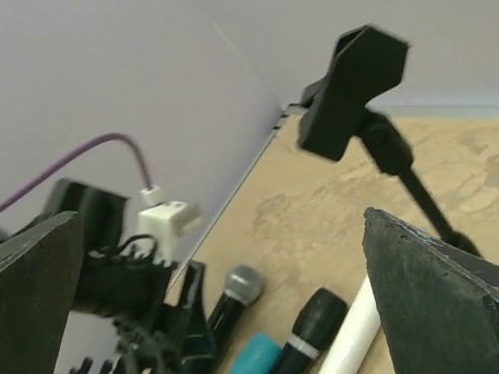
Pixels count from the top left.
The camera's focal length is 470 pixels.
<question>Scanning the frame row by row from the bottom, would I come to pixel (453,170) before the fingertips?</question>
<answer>No.</answer>
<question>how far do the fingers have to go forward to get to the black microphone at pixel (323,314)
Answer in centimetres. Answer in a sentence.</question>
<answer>The remaining forward travel before the fingers are even with the black microphone at pixel (323,314) is 14.8 centimeters.</answer>
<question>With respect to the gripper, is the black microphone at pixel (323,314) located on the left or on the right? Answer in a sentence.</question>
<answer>The lateral correction needed for the black microphone at pixel (323,314) is to the right.</answer>
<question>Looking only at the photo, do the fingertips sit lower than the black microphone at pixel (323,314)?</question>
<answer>No.</answer>
